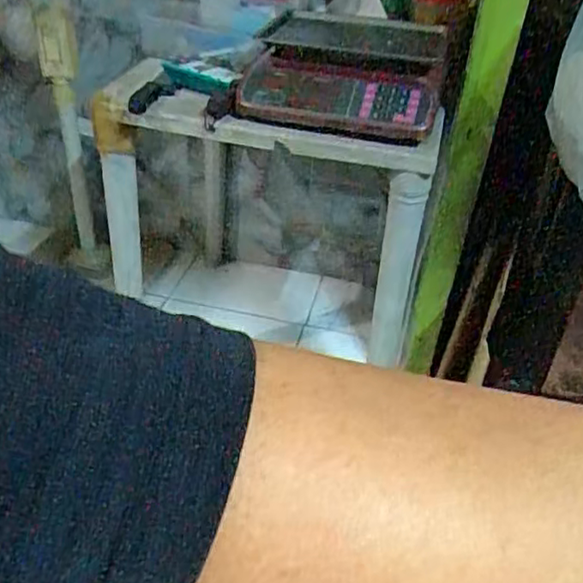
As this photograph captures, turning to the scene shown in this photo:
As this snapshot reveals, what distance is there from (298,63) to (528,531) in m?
1.077

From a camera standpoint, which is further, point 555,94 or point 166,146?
point 166,146

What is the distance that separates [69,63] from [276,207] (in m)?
0.683

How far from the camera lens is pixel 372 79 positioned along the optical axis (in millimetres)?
1036

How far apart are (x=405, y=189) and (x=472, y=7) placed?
0.312 m

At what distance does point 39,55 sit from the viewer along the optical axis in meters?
1.484

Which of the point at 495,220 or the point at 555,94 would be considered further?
the point at 495,220

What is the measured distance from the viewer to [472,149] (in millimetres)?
1208

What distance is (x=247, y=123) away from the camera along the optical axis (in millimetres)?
1075

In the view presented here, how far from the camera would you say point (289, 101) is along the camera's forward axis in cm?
100.4

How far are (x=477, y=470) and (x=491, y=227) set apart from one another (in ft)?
3.957

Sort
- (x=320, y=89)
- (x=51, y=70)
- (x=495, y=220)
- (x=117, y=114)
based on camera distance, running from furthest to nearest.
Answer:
(x=51, y=70), (x=495, y=220), (x=117, y=114), (x=320, y=89)

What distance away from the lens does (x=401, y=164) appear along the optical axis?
3.413ft

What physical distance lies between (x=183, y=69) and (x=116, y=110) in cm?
15.4

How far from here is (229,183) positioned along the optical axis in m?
1.797

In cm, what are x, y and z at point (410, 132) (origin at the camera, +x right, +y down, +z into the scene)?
(19.2, -25.6, 102.9)

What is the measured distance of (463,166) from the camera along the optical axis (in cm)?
125.9

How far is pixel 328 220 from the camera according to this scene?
1.860 meters

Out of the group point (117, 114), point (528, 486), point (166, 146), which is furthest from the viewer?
point (166, 146)

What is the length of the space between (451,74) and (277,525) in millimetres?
1047

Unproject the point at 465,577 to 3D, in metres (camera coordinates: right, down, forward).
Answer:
(0.034, 0.056, 0.124)

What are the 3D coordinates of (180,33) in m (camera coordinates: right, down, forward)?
(-0.240, -0.556, 1.389)

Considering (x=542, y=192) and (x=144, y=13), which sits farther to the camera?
(x=144, y=13)
